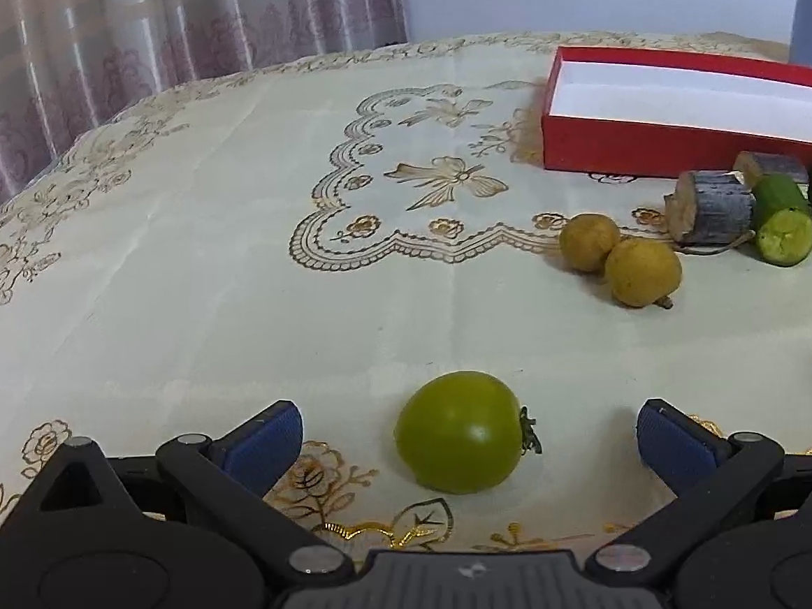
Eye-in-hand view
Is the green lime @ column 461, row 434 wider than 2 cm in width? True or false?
true
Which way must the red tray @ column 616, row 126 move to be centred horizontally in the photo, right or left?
left
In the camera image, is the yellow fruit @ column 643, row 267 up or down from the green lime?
up
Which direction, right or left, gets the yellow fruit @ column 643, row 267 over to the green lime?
left
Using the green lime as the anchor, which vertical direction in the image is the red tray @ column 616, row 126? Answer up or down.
up
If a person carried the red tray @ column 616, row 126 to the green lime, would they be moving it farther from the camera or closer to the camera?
closer
